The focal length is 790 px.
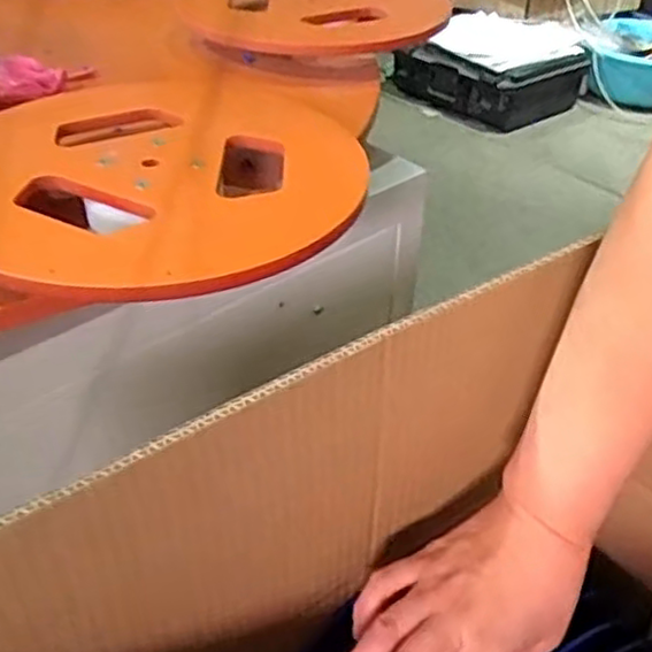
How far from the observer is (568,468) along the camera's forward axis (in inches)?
16.18

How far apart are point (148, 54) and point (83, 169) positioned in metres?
0.316

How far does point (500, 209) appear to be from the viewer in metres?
1.483

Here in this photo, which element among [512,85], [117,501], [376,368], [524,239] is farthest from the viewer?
[512,85]

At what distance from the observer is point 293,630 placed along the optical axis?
0.465 m

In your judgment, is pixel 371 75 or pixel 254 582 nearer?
pixel 254 582

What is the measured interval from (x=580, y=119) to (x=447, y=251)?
0.586 meters

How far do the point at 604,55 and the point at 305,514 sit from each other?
1698 mm

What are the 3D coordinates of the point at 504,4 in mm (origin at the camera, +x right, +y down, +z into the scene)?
(414, -748, 1851)

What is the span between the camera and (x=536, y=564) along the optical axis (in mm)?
421

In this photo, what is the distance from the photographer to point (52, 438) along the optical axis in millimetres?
594

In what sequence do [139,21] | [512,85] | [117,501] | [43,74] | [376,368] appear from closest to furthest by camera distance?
[117,501] → [376,368] → [43,74] → [139,21] → [512,85]

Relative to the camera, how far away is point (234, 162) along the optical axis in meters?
0.563

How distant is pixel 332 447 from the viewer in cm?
40.1

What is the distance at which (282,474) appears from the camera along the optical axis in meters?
0.384

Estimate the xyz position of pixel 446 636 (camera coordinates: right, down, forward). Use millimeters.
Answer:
(62, 159, 406)

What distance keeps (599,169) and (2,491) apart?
137.7 centimetres

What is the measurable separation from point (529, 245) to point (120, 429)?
103.1cm

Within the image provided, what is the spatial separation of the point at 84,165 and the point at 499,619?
363 mm

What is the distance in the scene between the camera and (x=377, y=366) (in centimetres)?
38.9

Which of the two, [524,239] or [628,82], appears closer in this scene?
[524,239]

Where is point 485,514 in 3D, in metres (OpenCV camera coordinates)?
(0.091, 0.107, 0.452)

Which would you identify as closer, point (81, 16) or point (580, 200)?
point (81, 16)
